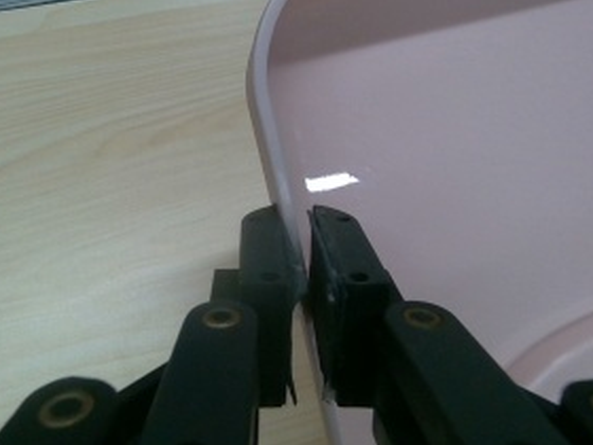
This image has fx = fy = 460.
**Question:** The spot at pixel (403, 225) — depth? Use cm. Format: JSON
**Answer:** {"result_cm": 17.2}

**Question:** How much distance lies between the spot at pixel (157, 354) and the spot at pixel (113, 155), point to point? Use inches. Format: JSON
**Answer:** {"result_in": 4.8}

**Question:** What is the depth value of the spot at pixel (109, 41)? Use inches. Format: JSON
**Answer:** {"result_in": 11.3}

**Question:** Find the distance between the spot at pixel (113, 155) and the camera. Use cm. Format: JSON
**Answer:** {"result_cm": 27.1}

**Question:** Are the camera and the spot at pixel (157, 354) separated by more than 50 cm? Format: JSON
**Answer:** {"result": false}

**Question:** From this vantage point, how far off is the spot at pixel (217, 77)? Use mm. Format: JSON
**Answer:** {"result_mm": 299}

